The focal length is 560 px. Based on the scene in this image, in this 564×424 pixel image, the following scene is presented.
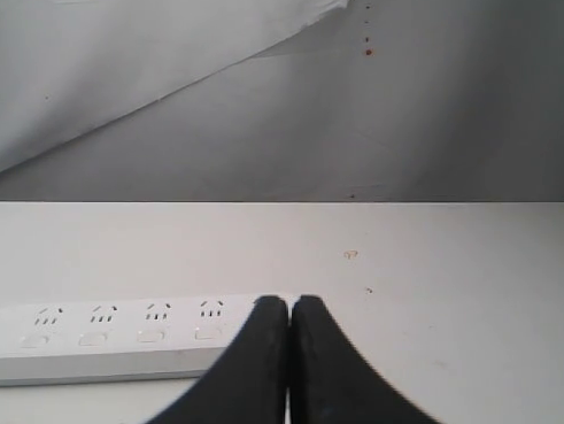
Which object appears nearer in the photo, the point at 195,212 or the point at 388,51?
the point at 195,212

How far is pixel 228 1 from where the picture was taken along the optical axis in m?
0.793

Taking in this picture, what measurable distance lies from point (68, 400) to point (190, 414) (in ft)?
1.185

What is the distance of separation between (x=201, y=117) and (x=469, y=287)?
0.516 metres

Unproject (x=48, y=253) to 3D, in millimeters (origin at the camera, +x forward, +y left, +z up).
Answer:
(579, 237, -42)

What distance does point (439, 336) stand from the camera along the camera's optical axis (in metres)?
0.441

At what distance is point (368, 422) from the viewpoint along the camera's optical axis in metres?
0.070

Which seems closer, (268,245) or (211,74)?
(268,245)

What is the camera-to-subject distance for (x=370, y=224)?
62.2 centimetres

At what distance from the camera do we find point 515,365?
41.0 centimetres

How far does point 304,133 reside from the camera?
0.887 meters

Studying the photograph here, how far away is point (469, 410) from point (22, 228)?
19.66 inches

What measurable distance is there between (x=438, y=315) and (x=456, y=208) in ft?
0.718

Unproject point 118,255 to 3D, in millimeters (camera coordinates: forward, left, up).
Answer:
(570, 164, -44)

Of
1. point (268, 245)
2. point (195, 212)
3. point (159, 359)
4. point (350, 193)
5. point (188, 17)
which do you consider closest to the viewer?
point (159, 359)

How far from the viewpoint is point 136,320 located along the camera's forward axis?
42.9 centimetres

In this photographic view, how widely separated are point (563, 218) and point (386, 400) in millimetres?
619

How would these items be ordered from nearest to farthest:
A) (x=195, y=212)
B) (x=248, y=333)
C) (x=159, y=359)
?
(x=248, y=333) → (x=159, y=359) → (x=195, y=212)

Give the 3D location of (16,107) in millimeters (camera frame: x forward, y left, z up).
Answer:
(857, 399, 157)

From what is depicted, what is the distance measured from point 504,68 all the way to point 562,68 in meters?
0.083

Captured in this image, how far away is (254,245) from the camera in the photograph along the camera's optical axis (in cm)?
58.4

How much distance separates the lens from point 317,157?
0.906m

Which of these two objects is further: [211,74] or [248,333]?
[211,74]
